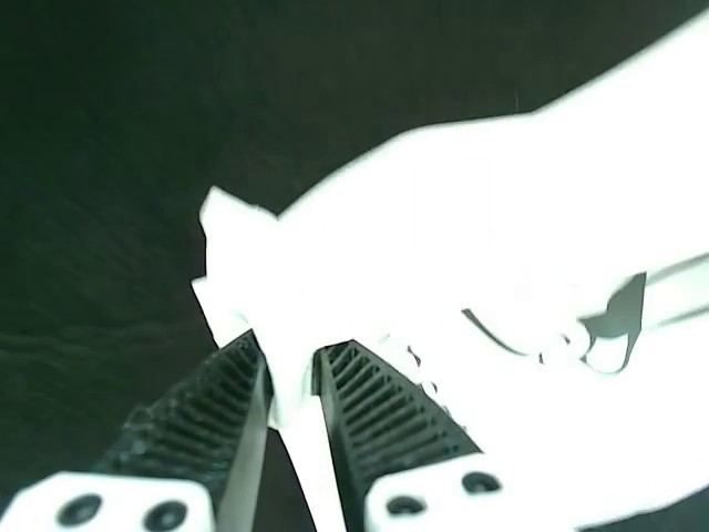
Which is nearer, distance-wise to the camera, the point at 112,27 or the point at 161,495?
the point at 161,495

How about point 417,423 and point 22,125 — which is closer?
point 417,423

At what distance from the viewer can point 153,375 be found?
0.201m

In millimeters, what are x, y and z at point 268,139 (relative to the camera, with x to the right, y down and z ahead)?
(-26, -42, 176)

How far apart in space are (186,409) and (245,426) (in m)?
0.011

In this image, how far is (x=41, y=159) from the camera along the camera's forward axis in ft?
0.581

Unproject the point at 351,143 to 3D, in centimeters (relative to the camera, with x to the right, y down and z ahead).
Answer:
(0.3, -4.1, 17.8)

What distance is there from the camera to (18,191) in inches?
7.05

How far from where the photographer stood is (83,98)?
174 mm

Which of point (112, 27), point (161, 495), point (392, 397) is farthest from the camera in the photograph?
point (112, 27)

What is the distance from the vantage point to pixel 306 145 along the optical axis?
177 millimetres

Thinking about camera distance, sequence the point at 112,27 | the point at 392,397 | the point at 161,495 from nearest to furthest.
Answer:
the point at 161,495
the point at 392,397
the point at 112,27

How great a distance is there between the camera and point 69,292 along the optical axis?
188mm

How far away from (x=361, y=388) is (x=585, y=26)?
0.145m

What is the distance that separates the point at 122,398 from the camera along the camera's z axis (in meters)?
0.203

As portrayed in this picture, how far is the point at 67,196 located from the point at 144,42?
60mm

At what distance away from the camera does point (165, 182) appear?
0.178 metres

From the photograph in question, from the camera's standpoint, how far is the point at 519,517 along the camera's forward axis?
0.071 m

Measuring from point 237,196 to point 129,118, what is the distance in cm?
4.5

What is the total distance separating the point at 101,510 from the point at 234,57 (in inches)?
5.66

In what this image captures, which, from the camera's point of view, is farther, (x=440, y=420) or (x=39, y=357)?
(x=39, y=357)

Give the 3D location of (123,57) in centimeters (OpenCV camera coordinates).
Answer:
(-7.4, -6.8, 17.1)

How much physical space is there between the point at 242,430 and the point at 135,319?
12.0cm
